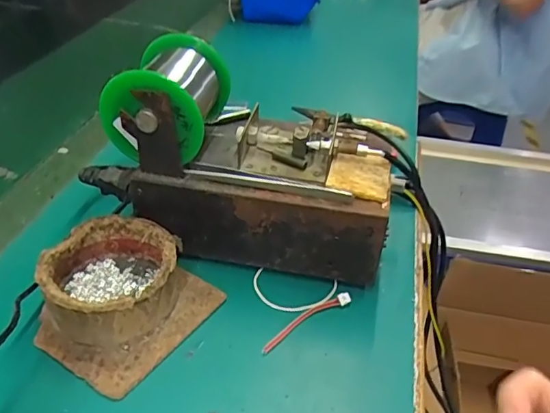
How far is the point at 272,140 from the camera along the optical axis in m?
0.379

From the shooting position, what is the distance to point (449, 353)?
1.083m

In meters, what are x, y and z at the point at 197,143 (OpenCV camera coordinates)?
(-0.051, -0.042, 0.339)

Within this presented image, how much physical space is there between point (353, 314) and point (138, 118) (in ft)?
0.640

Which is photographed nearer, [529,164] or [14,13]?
[14,13]

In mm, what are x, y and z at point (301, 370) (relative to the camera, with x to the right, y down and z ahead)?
(16, 102, 317)

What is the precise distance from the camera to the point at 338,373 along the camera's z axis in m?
0.317

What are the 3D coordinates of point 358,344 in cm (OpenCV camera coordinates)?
(5.5, 9.2, 33.9)

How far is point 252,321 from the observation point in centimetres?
34.7

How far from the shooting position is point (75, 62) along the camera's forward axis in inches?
35.35

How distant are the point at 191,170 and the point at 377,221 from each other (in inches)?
5.17

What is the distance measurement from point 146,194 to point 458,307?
0.852 m

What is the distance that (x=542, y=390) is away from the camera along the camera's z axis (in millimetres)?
213

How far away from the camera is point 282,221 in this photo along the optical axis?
34.8 cm

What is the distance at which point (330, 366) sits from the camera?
12.68 inches

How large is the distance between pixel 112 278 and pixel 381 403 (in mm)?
191

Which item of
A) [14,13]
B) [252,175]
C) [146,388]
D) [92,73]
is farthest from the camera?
[14,13]

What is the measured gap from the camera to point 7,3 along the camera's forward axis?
0.990 metres

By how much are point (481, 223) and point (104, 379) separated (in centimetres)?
100.4

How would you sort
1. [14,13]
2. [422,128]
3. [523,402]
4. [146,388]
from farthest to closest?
1. [422,128]
2. [14,13]
3. [146,388]
4. [523,402]

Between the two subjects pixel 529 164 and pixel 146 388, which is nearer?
pixel 146 388

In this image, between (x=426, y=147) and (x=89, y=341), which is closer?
(x=89, y=341)

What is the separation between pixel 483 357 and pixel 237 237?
93.7 cm
